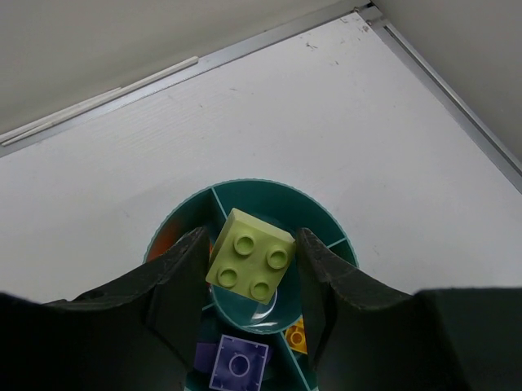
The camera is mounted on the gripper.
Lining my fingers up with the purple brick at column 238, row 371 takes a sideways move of 10mm left.
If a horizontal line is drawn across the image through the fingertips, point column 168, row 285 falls below it.
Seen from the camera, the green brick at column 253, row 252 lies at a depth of 133mm.
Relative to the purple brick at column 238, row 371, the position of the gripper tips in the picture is higher.
